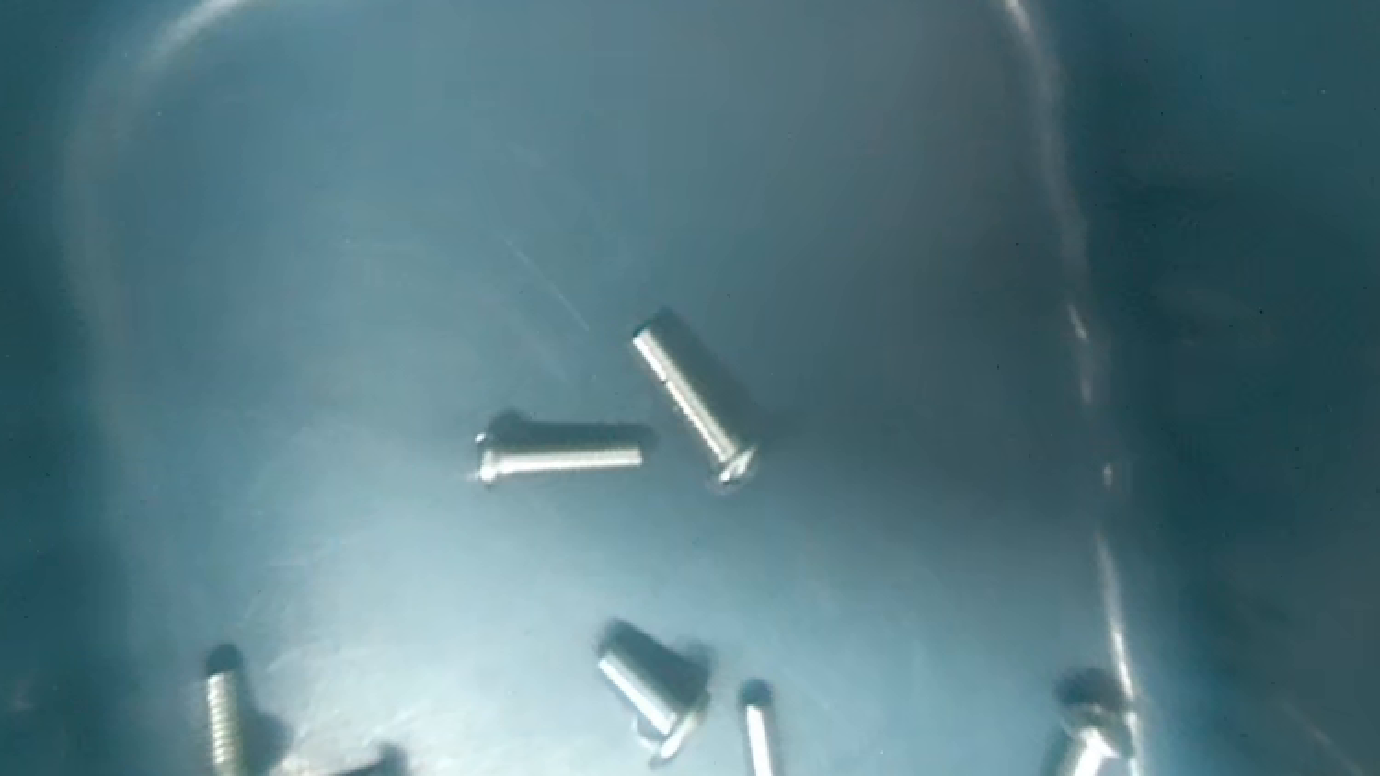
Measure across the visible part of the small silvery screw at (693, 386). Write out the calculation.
Real span ≈ 2.4 cm
Opposite edges: (653, 319), (747, 475)
Span in pixels = √((747 - 653)² + (475 - 319)²) = 182 px
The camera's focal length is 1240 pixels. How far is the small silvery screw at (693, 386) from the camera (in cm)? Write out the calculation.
Depth = focal length × real span / span in pixels = 1240 × 2.4 / 182 = 16.4 cm
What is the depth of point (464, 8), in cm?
17.1
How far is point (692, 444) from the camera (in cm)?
17.2
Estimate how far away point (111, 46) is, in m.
0.17
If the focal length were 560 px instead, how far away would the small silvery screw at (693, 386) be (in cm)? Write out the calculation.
Depth = focal length × real span / span in pixels = 560 × 2.4 / 182 = 7.4 cm
